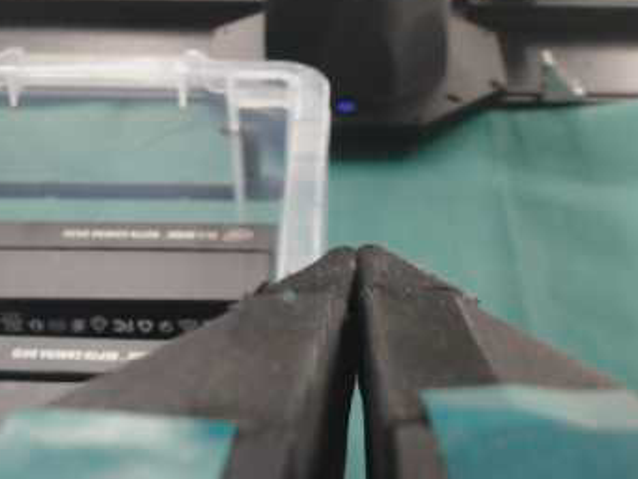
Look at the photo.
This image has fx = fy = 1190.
Query: Tell me the distance between the surface at (456, 68) and the surface at (532, 315). Use a full sentence.
Result: From the surface at (456, 68) to the surface at (532, 315) it is 21.5 cm.
Query: How far is the surface at (581, 142) to the surface at (12, 148)? Use a full sentence.
Result: In the real scene, the surface at (581, 142) and the surface at (12, 148) are separated by 36.1 cm, point to point.
Query: What's farther from the viewpoint: the surface at (221, 153) or the surface at (581, 142)? Use a full sentence.
Result: When the surface at (221, 153) and the surface at (581, 142) are compared by camera distance, the farther is the surface at (581, 142).
Query: As seen in the photo, which lies farther from the camera: the surface at (286, 95) or the surface at (456, 68)? Use a full sentence.
Result: Of the two, the surface at (286, 95) and the surface at (456, 68), the farther is the surface at (456, 68).
Query: which is deeper the surface at (263, 254) or the surface at (532, 315)
Use a full sentence.
Result: Of the surface at (263, 254) and the surface at (532, 315), the one farther from the camera is the surface at (532, 315).
Query: Estimate the distance that separates the surface at (221, 153) and the surface at (286, 95). Use a full sentence.
Result: The distance separating the surface at (221, 153) and the surface at (286, 95) is roughly 4.3 cm.
Query: For this image, determine the depth of the surface at (12, 148). Use a full sentence.
Result: The distance between the lens and the surface at (12, 148) is 52.0 cm.
